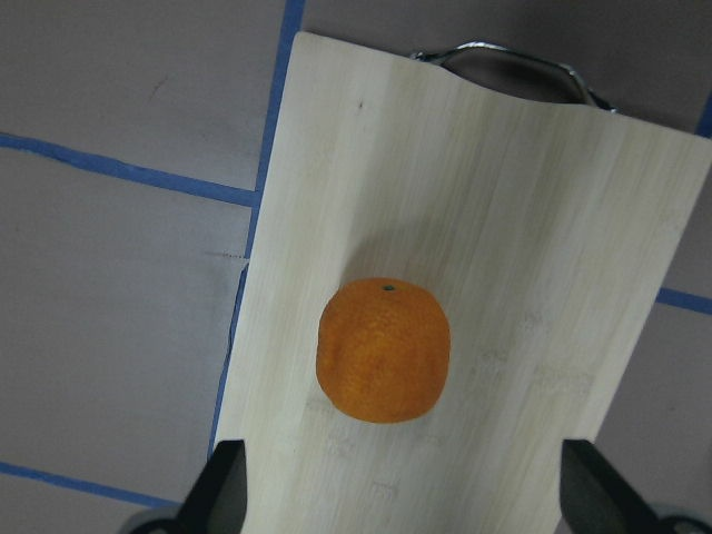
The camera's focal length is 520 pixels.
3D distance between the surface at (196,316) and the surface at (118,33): 6.8 in
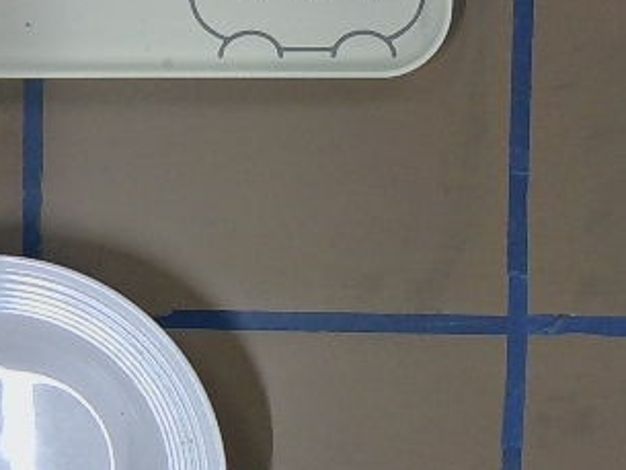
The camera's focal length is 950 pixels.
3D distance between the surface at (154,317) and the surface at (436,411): 5.9 in
